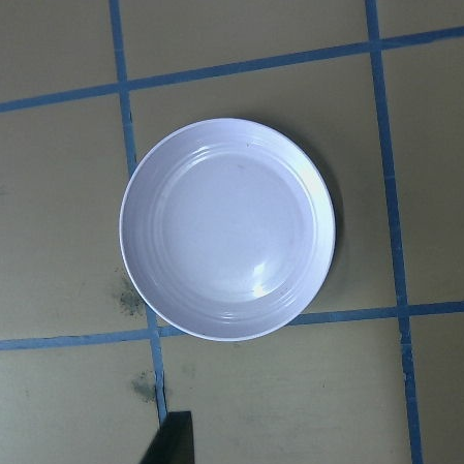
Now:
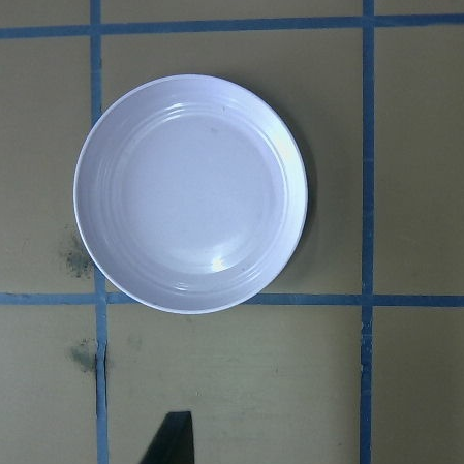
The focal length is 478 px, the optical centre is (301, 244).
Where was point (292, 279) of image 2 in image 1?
[330, 298]
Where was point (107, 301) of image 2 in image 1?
[160, 334]
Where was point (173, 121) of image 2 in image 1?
[202, 162]
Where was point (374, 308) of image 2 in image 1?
[411, 318]
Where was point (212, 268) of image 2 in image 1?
[253, 294]
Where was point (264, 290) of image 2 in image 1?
[304, 311]
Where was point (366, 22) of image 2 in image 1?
[373, 46]
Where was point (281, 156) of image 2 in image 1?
[306, 184]
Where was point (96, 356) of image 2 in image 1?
[155, 386]
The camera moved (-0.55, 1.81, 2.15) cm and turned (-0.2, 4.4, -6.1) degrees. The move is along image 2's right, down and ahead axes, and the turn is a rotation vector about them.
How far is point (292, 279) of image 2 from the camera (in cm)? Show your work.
Same point in image 1: (330, 298)
Lens distortion: small
Corrected for the turn = (330, 298) rotated by (0.2, -4.4, 6.1) degrees = (288, 297)
Disparity in y = 297 - 279 = 18 px
Pixels from centre = 297 - 244 = 53 px
Depth = (focal length * move down - pixels from centre * move ahead) / disparity = (478 * 1.81 - 53 * 2.15) / 18 = (865.18 - 113.95) / 18 = 751.23 / 18 = 41.7 cm
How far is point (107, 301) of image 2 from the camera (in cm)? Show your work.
Same point in image 1: (160, 334)
Lens distortion: small
Corrected for the turn = (160, 334) rotated by (0.2, -4.4, 6.1) degrees = (110, 317)
Disparity in y = 317 - 301 = 16 px
Pixels from centre = 317 - 244 = 73 px
Depth = (focal length * move down - pixels from centre * move ahead) / disparity = (478 * 1.81 - 73 * 2.15) / 16 = (865.18 - 156.95) / 16 = 708.23 / 16 = 44.3 cm
